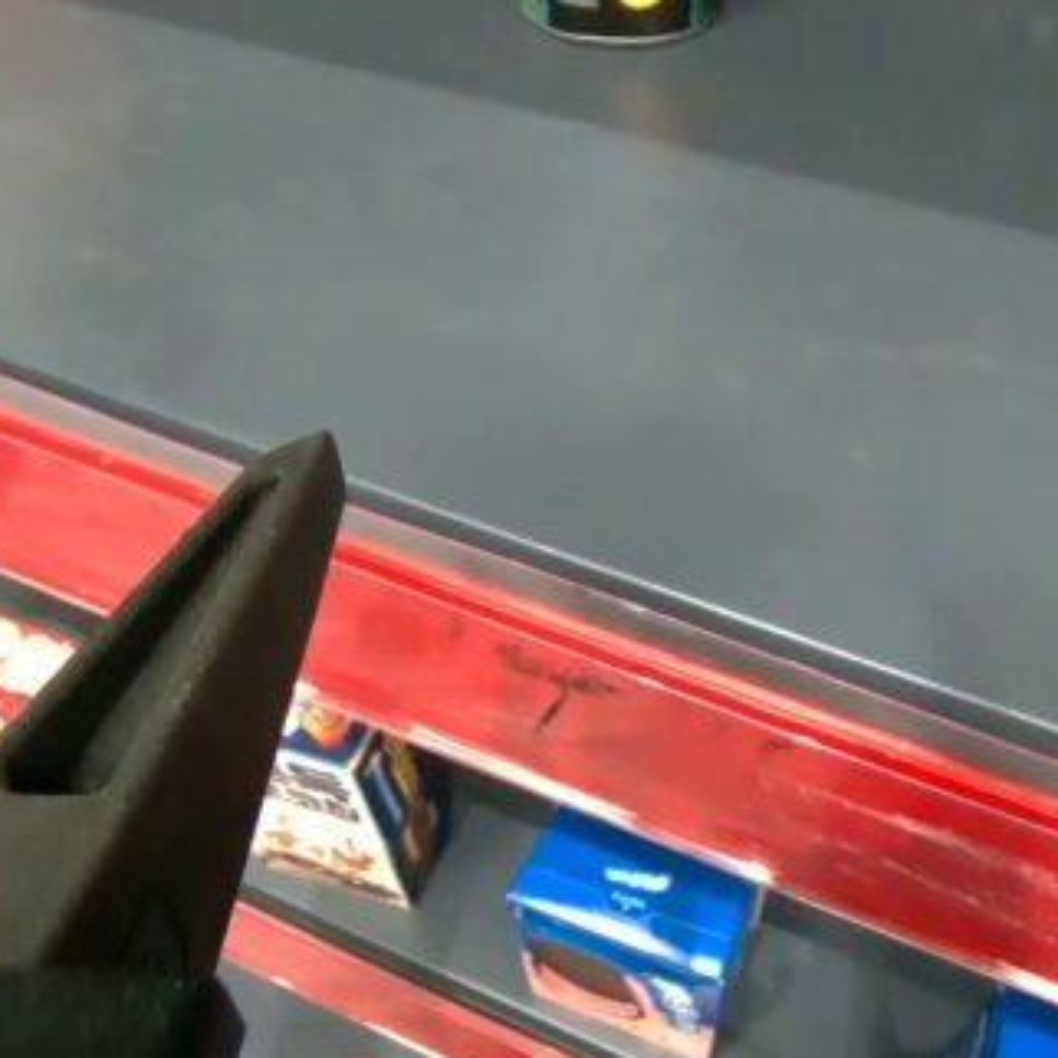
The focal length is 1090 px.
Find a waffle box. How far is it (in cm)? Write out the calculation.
Position in the image: (635, 918)
Opposite edges: (512, 887), (732, 975)
Size in pixels = √((732 - 512)² + (975 - 887)²) = 237 px
Physical size ≈ 9.3 cm
Distance = focal length · physical size / size in pixels = 1090 · 9.3 / 237 = 42.8 cm
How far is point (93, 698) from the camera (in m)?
0.084
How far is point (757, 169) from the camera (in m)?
0.271
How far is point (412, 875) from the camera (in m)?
0.524
